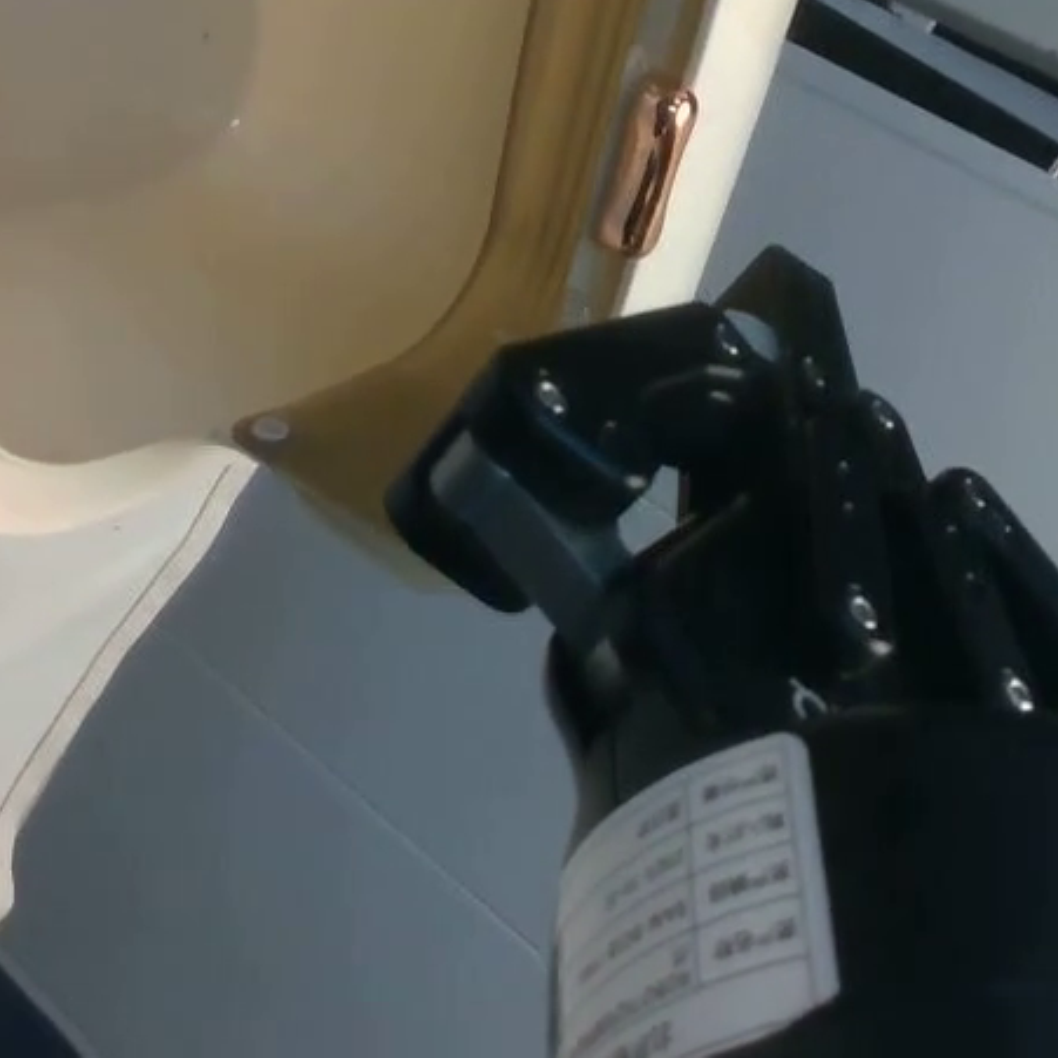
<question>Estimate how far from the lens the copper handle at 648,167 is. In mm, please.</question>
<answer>The depth is 330 mm.</answer>
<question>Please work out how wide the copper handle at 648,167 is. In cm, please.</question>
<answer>I'd estimate 1.4 cm.</answer>
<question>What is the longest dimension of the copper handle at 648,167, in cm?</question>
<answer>It comes to about 4.1 cm.</answer>
